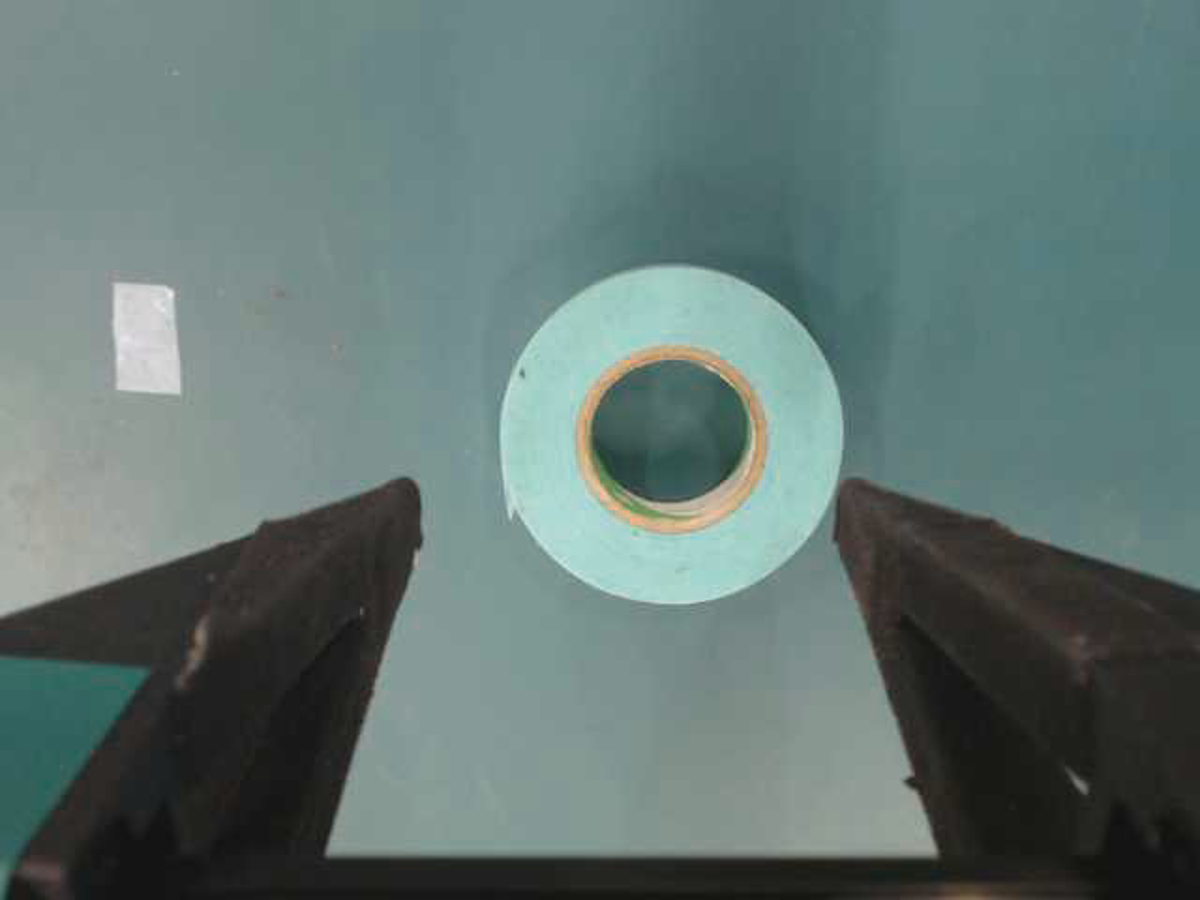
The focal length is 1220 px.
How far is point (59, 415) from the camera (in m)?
0.205
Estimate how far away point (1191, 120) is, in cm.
18.6
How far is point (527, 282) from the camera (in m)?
0.196
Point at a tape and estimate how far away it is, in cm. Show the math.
Pixel: (702, 548)
Edge pixels: (501, 435), (842, 435)
Apparent size = 842 - 501 = 341 px
Actual size ≈ 5.3 cm
Depth = focal length × actual size / apparent size = 1220 × 5.3 / 341 = 19.0 cm
